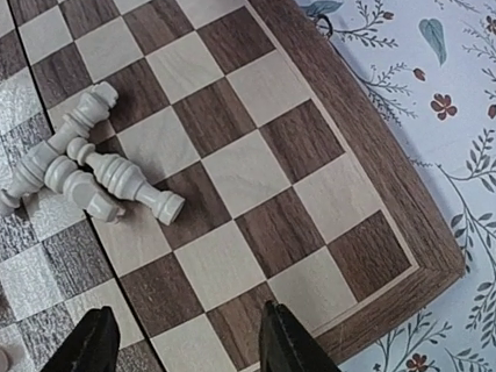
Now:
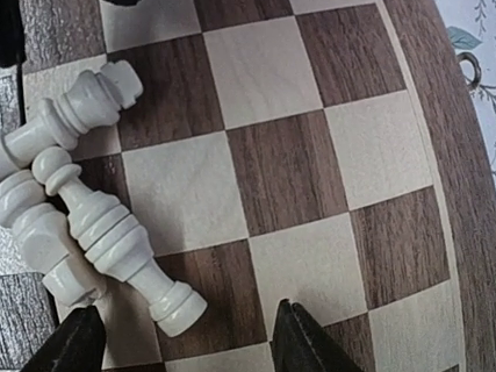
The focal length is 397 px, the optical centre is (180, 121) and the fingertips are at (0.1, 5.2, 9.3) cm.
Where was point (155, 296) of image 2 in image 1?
[151, 201]
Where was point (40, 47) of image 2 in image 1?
[53, 91]
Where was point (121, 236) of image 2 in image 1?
[124, 170]
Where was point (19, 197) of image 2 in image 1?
[63, 168]
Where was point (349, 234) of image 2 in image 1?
[261, 141]
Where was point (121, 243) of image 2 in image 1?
[125, 174]
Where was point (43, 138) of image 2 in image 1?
[69, 134]
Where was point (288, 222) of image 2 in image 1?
[221, 144]
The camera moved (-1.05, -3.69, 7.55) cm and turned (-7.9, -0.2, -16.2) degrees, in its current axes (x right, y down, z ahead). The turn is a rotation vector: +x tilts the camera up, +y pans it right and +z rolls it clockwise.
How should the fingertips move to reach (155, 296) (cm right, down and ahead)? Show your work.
In image 1: (151, 201)
Lens distortion: significant, but it mostly cancels in the depth
Corrected for the turn = (151, 201) rotated by (7.9, 0.2, 16.2) degrees = (140, 135)
Parallax in y = 135 − 296 = -161 px
Pixels from centre = 135 − 121 = 14 px
Depth = (focal length × move down − pixels from centre × move ahead) / parallax = (397 × (-3.69) − 14 × 7.55) / (-161) = (-1464.93 − 105.7) / (-161) = -1570.63 / (-161) = 9.8 cm
Right of the camera ≈ -0.7 cm
Down from the camera ≈ 4.6 cm
From the fingertips = (right, down, depth) − fingertips = (-0.7, 4.6, 9.8) − (0.1, 5.2, 9.3) = (-0.8, -0.6, 0.5) cm
Between the fingers? maybe
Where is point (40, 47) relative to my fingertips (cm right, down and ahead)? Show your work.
In image 1: (53, 91)
Lens distortion: small
Corrected for the turn = (53, 91) rotated by (7.9, 0.2, 16.2) degrees = (73, 0)
Parallax in y = 0 − 47 = -47 px
Pixels from centre = 0 − 121 = -121 px
Depth = (focal length × move down − pixels from centre × move ahead) / parallax = (397 × (-3.69) − (-121) × 7.55) / (-47) = (-1464.93 − (-913.55)) / (-47) = -551.38 / (-47) = 11.7 cm
Right of the camera ≈ -4.4 cm
Down from the camera ≈ -2.3 cm
From the fingertips = (right, down, depth) − fingertips = (-4.4, -2.3, 11.7) − (0.1, 5.2, 9.3) = (-4.5, -7.5, 2.4) cm
Between the fingers? no
